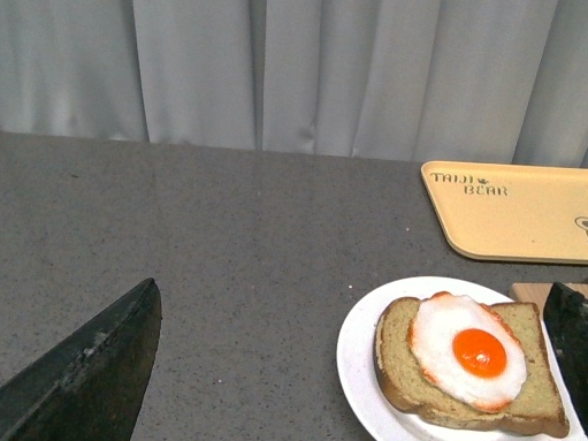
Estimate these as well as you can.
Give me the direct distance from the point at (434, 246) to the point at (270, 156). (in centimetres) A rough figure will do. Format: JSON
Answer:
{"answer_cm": 31}
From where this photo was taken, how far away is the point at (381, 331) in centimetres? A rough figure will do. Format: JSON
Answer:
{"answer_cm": 38}
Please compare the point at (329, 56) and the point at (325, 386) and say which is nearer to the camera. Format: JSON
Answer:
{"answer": "point at (325, 386)"}
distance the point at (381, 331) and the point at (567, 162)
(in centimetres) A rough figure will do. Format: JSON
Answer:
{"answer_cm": 52}
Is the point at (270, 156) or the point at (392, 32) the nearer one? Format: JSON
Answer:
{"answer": "point at (392, 32)"}
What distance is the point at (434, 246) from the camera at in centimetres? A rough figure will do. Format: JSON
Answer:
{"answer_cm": 55}
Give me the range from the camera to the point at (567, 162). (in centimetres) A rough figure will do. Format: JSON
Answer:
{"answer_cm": 71}
